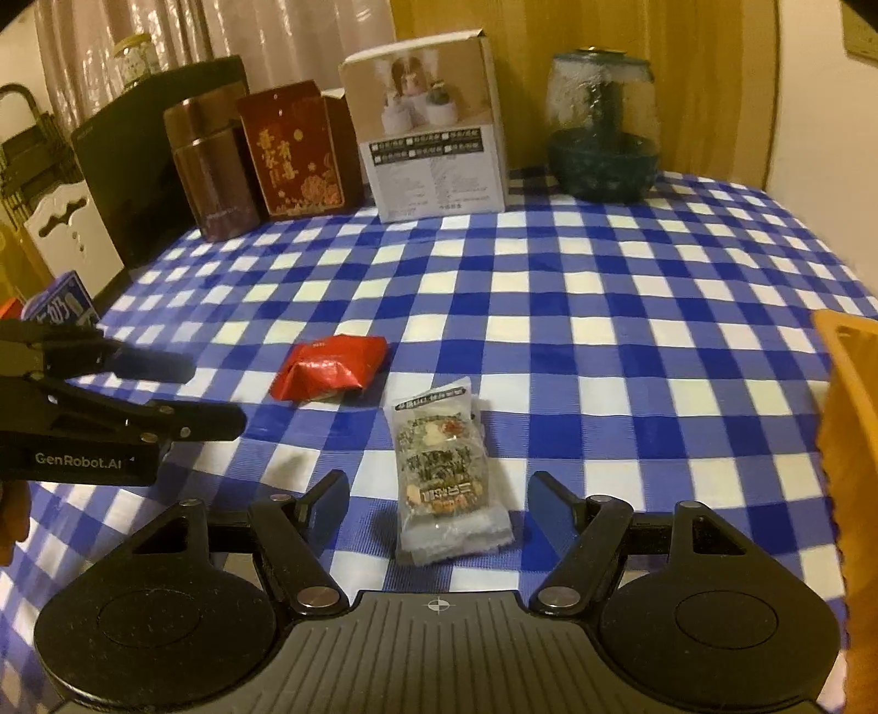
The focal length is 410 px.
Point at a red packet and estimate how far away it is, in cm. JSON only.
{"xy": [339, 363], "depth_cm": 22.7}
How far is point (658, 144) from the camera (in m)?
0.33
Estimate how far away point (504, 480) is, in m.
0.18
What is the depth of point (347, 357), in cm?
22.9
